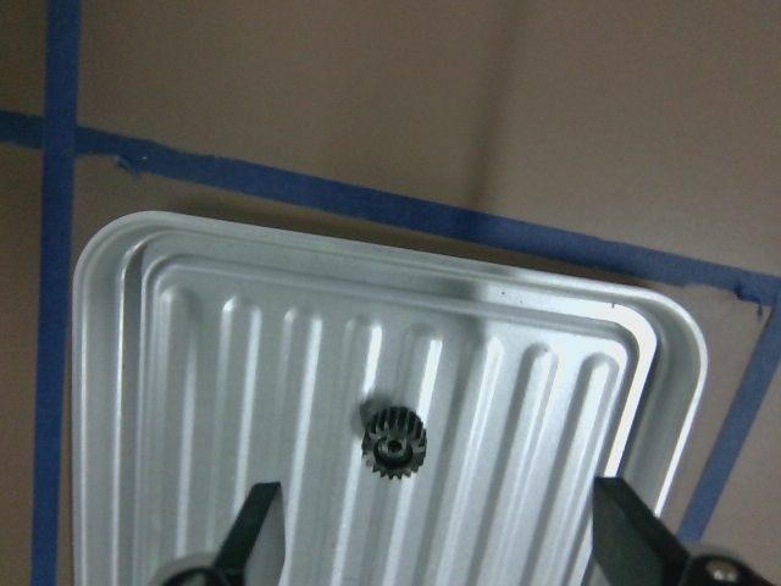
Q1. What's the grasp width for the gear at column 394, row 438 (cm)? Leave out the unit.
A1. 2.2

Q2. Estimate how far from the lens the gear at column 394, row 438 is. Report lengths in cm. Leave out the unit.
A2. 19.1

